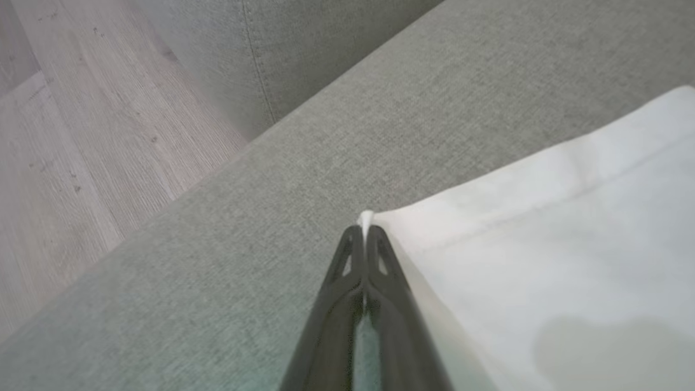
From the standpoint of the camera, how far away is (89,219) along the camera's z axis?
53.7cm

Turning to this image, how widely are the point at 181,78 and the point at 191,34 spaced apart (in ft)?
1.377

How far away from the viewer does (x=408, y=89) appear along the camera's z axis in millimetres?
133

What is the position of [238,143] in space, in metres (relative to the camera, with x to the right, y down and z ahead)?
(-0.192, -0.092, 0.558)

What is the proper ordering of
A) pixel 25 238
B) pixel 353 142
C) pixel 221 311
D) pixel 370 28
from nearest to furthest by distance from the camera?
pixel 221 311
pixel 353 142
pixel 370 28
pixel 25 238

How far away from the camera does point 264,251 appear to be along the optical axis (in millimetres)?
115

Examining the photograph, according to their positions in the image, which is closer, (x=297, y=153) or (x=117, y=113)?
(x=297, y=153)

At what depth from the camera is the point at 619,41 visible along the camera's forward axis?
121 mm

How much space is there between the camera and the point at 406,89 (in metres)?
0.133

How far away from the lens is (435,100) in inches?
5.03

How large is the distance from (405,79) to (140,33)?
2.507ft

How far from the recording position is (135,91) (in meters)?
0.620

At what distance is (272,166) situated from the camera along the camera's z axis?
132mm

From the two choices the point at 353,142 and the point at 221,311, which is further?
the point at 353,142

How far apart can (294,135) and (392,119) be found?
43 millimetres

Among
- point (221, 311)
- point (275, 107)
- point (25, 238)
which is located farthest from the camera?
point (25, 238)

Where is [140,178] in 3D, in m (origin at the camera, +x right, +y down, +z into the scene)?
(-0.362, -0.030, 0.554)

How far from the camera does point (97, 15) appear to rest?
2.302 feet

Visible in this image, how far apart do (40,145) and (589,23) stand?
83.9cm

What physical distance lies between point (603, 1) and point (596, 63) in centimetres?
3.8

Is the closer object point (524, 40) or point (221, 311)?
point (221, 311)

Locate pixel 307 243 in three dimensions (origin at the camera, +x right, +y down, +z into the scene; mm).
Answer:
(-14, 18, 113)

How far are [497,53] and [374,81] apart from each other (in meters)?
0.054
